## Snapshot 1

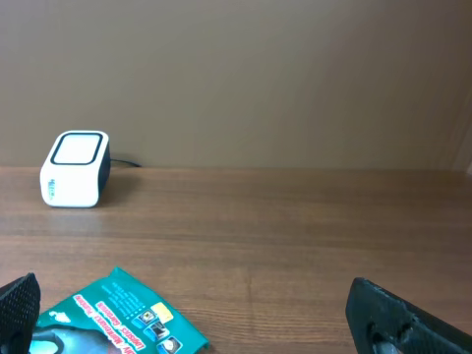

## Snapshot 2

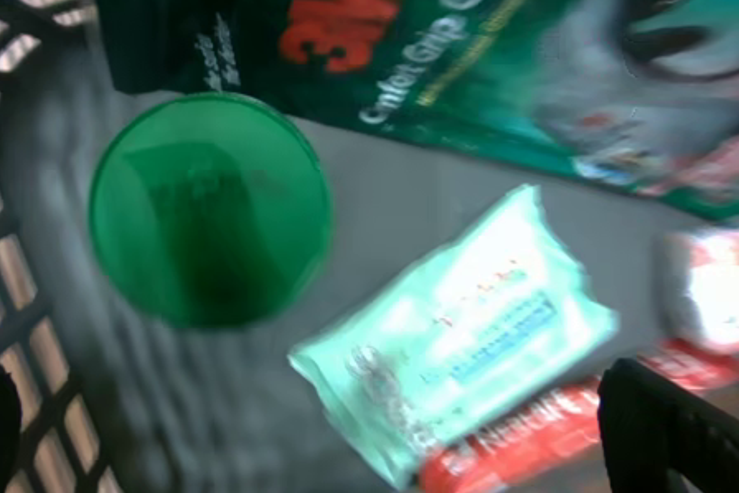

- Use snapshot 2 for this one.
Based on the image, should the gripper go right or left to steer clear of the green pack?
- Left.
